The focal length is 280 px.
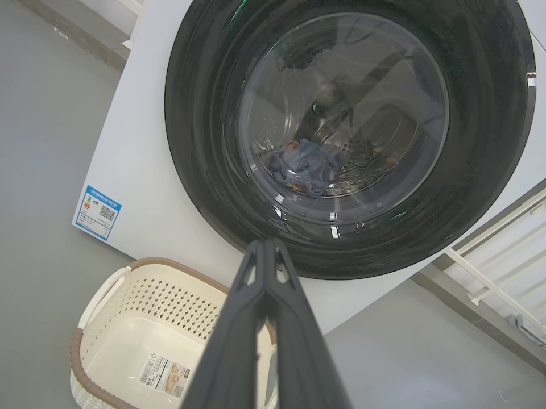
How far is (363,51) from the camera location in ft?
1.099

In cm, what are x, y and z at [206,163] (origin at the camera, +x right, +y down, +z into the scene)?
(-9.5, -5.8, 39.5)

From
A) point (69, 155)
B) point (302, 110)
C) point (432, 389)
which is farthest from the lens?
point (432, 389)

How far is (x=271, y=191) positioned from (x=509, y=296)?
4.316ft

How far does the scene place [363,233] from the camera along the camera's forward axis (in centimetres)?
43.9

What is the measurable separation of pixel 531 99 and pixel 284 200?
33.7cm

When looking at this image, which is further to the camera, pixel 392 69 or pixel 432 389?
pixel 432 389

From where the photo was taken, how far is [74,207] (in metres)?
0.573

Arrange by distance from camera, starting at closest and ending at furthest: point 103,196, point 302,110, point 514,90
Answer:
point 514,90
point 302,110
point 103,196

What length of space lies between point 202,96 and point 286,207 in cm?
21.1

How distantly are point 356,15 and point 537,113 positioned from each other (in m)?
0.265

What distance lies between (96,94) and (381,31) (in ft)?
2.962

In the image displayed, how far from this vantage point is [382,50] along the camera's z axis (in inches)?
12.97

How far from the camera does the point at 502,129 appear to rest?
1.051ft

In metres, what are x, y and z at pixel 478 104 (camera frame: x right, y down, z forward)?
(0.243, -0.119, 0.319)

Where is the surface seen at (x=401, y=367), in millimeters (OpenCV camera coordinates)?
(387, 493, 838)

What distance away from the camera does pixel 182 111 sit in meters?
0.357

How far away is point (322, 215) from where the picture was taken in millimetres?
472

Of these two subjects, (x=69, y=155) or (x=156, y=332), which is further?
(x=69, y=155)

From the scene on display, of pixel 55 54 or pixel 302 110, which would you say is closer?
pixel 302 110

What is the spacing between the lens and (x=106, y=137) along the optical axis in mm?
419

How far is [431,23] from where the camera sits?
0.288 metres

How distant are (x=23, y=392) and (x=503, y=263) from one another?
150.2 centimetres
